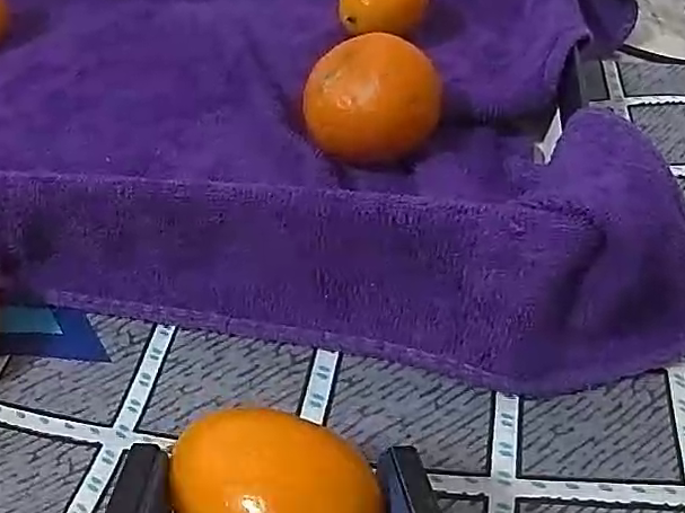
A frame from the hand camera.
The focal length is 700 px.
How broad is the orange at column 375, row 88, in metres? Just the number.
0.04
Which is at a greater distance from the camera, the purple towel at column 75, row 139 or the orange at column 375, row 88?
purple towel
